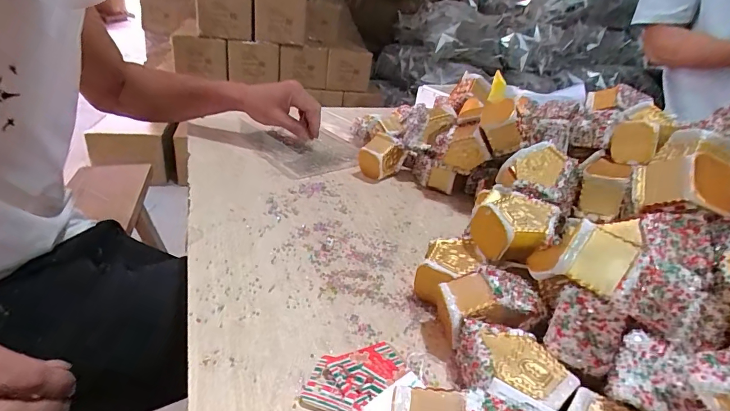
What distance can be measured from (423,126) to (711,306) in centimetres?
39.9

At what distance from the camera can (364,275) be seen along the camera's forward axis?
1.361 ft

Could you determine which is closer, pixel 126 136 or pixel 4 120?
pixel 4 120

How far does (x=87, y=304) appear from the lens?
1.400 feet

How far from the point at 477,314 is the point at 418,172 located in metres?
0.341

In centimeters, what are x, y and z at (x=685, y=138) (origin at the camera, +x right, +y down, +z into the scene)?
(31.2, -6.5, 38.8)

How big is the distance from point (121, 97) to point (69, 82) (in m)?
0.213

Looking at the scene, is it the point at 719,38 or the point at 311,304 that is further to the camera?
the point at 719,38

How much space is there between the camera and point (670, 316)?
0.269 meters

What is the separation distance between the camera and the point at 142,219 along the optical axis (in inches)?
40.19

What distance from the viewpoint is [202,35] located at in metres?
2.281

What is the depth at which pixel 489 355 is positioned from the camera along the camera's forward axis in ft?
0.921

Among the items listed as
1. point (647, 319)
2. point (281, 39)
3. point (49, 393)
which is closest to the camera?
point (647, 319)

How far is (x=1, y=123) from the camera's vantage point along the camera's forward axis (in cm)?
38.2

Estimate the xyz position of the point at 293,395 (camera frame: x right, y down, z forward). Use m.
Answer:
(-0.051, 0.136, 0.285)

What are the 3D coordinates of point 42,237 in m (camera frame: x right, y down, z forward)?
(-0.357, 0.035, 0.442)

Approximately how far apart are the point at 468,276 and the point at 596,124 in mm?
279

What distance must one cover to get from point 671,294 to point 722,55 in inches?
37.52

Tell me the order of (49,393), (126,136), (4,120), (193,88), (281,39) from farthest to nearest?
(281,39), (126,136), (193,88), (4,120), (49,393)

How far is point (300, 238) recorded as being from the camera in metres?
0.461

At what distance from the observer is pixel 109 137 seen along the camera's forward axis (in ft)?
5.956

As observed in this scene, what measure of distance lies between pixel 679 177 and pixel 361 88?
2.138 m

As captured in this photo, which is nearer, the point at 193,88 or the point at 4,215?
the point at 4,215
